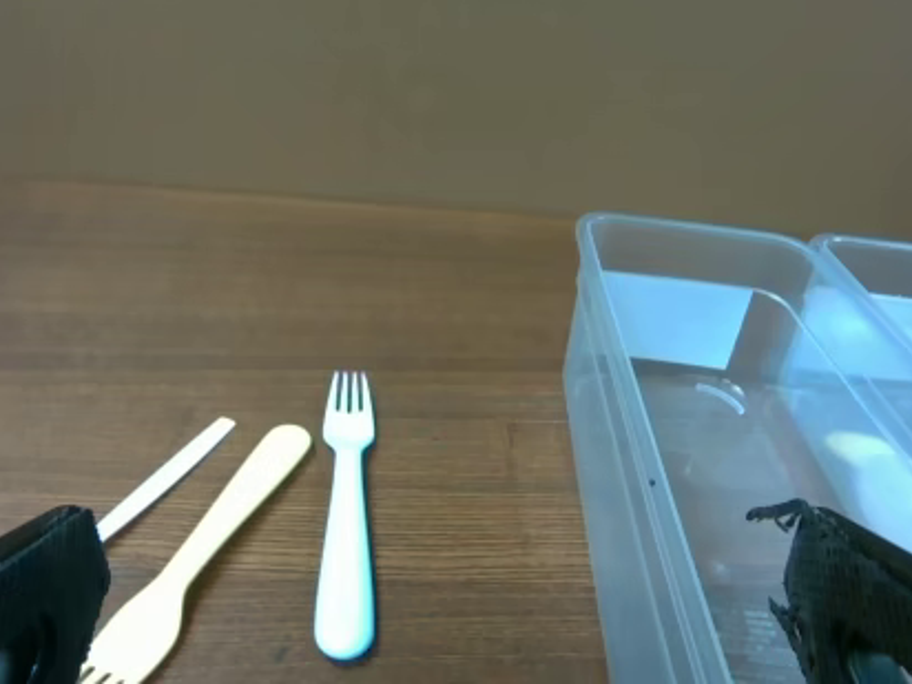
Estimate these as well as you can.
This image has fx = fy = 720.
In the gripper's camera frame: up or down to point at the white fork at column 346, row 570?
down
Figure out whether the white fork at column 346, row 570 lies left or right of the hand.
left
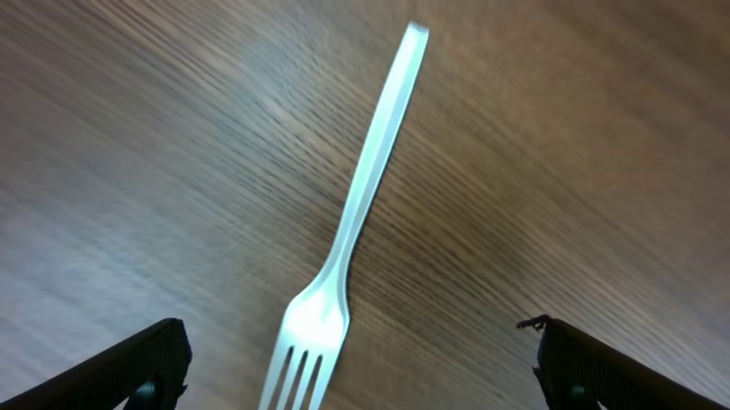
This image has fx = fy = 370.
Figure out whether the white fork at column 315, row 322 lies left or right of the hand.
left
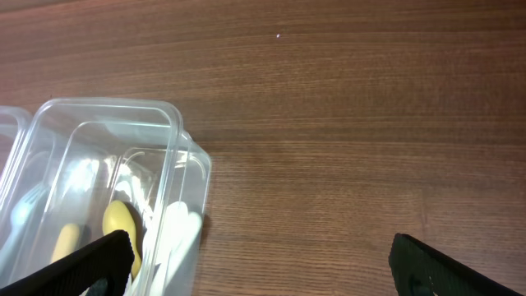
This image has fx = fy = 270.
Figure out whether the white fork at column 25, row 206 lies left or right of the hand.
left
